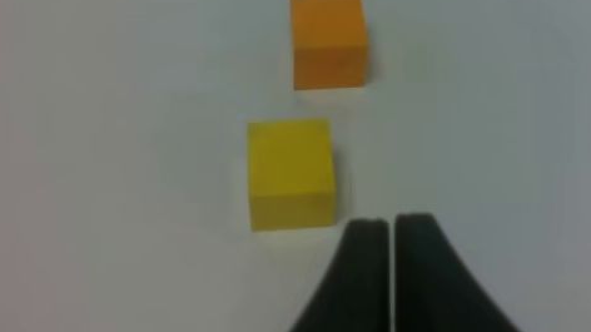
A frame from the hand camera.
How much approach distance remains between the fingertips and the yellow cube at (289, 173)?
It's 21.1 cm.
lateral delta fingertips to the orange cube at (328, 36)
Maybe 1.0 cm left.
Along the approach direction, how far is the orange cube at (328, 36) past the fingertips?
28.5 cm ahead.
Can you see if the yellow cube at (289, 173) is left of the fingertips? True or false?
true
